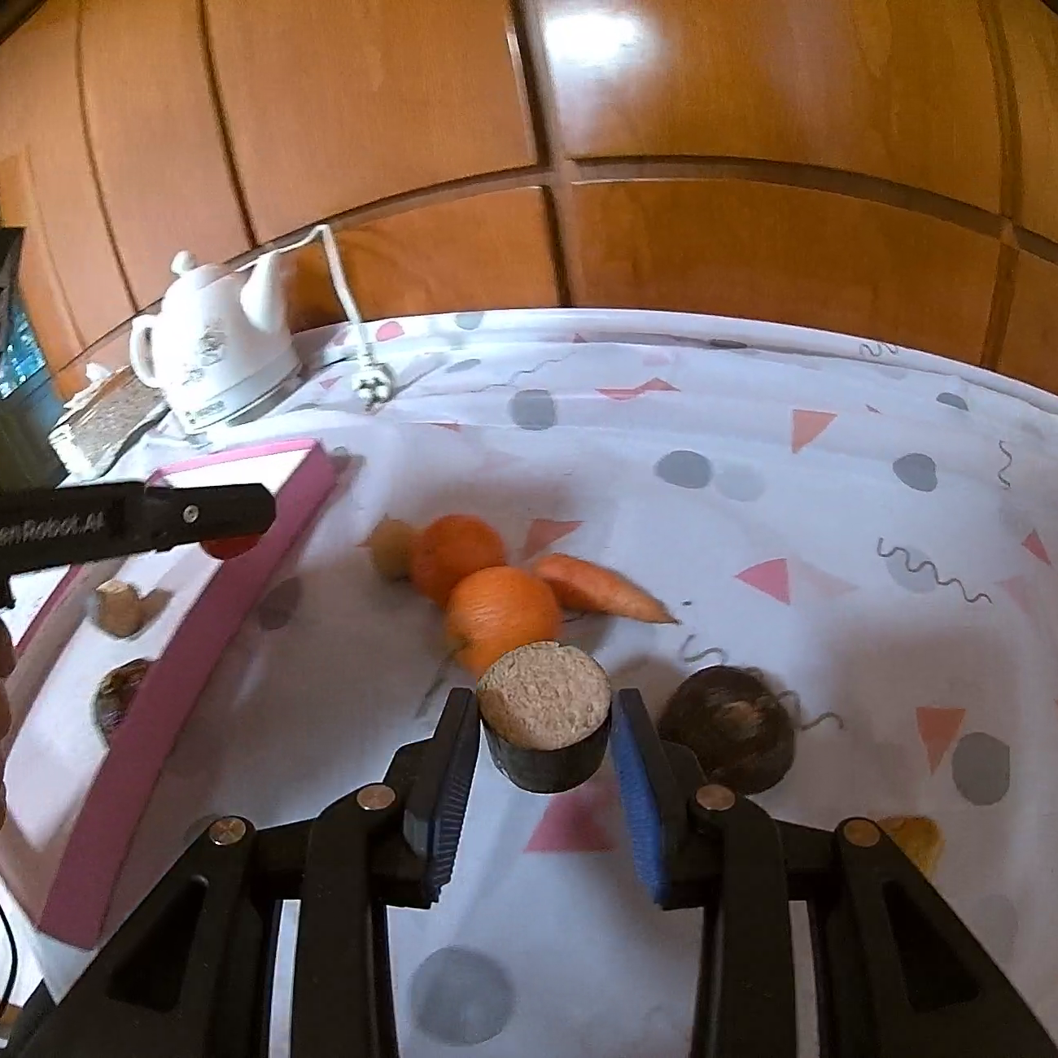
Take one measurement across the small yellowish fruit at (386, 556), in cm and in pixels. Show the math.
Physical size ~ 2.7 cm
Edge pixels: (383, 578), (394, 519)
Size in the image = sqrt((394 - 383)**2 + (578 - 519)**2) = 60 px
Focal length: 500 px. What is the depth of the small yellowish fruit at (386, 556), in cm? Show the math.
Depth = focal length * physical size / size in the image = 500 * 2.7 / 60 = 22.5 cm
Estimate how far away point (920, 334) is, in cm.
29.1
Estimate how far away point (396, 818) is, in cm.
7.5
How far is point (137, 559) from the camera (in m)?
0.275
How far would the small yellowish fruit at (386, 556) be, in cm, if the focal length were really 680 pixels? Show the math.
Depth = focal length * physical size / size in the image = 680 * 2.7 / 60 = 30.6 cm
